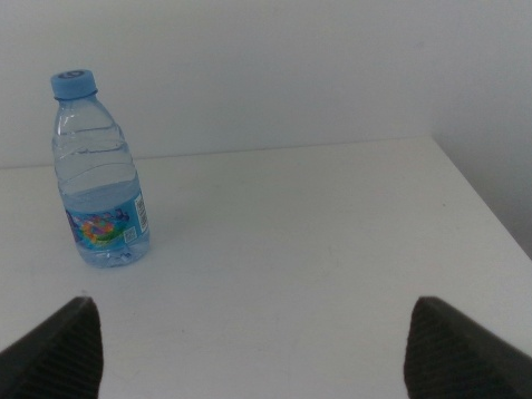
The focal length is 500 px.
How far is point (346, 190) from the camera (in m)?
0.538
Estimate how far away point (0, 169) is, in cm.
66.5
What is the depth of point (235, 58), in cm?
59.7
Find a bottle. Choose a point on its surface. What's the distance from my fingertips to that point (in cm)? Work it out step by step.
Where the fingertips would meet: pixel (255, 334), depth ≈ 11.9 cm
Bottle: pixel (97, 174), depth ≈ 41.1 cm
Forward = object depth - fingertip depth = 41.1 - 11.9 = 29.2 cm
Right of the fingertips ≈ -11.2 cm
Down from the fingertips ≈ -5.2 cm
Total distance = √(forward² + right² + down²) = √(29.2² + (-11.2)² + (-5.2)²) = 31.7 cm
